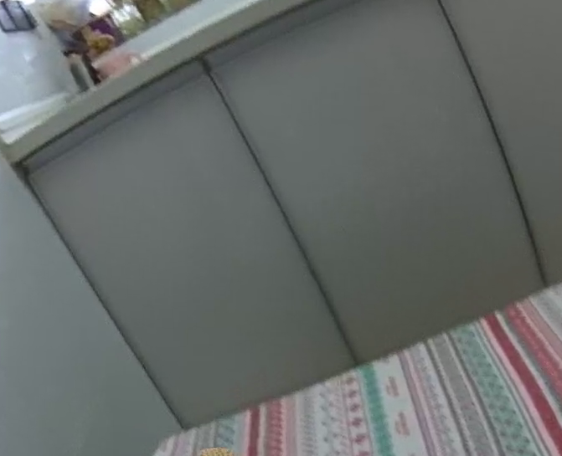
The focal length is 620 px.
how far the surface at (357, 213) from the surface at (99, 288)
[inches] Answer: 20.0 inches
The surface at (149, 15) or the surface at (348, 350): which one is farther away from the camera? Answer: The surface at (149, 15)
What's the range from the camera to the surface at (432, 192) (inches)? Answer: 45.0 inches
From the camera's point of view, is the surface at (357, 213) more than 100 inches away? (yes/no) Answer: No
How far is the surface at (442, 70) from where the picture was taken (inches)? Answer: 42.7 inches
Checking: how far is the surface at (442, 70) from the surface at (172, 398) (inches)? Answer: 32.7 inches
